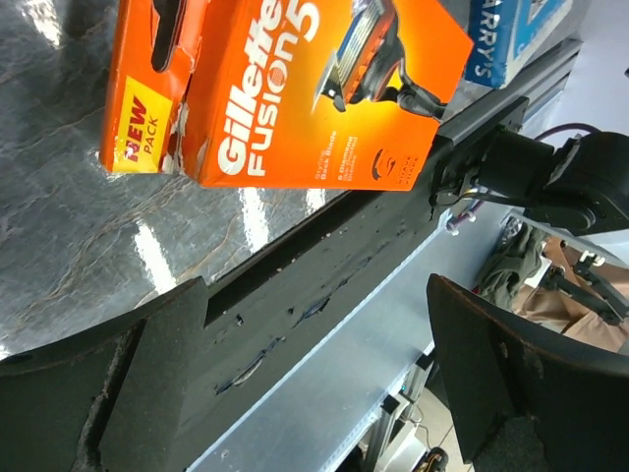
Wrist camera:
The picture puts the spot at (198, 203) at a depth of 0.164 m.
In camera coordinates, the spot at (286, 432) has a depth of 0.380 m.
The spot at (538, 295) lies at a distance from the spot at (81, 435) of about 1.583 m.
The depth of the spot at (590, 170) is 0.324 m.
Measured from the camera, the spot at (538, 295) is 1.400 m away.
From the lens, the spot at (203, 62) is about 0.116 m away.
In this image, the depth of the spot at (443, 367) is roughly 0.128 m.
